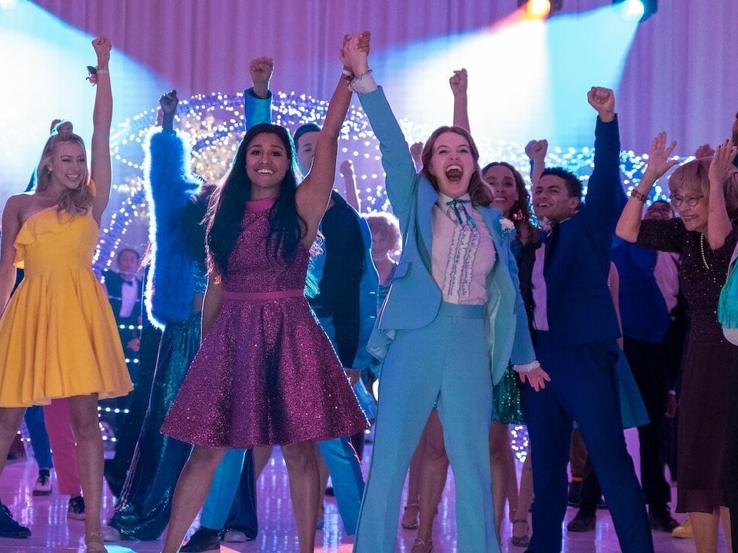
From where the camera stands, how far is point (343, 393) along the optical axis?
3.65 m

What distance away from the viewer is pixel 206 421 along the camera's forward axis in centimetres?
354

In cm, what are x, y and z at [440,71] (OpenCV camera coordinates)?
(65, -185, 936)

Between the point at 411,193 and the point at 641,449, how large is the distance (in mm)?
2375

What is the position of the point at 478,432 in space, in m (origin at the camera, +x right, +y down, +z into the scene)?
(0.37, 0.53, 3.52)

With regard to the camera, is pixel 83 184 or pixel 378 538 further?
pixel 83 184

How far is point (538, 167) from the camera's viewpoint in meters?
5.08

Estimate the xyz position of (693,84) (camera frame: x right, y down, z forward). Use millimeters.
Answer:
(2841, -1683, 9142)

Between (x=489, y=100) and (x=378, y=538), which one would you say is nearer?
(x=378, y=538)

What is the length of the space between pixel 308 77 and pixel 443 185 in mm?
6111

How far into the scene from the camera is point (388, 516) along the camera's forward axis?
11.3 feet

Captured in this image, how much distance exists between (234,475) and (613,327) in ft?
5.50

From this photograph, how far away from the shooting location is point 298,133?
504 cm

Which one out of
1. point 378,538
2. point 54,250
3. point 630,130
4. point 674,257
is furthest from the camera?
point 630,130

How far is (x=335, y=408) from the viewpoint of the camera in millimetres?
3615

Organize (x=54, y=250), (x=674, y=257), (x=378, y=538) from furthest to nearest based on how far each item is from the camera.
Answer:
(x=674, y=257) > (x=54, y=250) > (x=378, y=538)

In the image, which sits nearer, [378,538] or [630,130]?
[378,538]

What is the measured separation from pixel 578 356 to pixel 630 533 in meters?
0.68

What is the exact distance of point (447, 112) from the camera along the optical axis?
936 cm

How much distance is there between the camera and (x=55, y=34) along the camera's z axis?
9.83 m

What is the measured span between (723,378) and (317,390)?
141 centimetres

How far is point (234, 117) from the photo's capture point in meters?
9.00

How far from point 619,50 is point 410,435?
6.63 meters
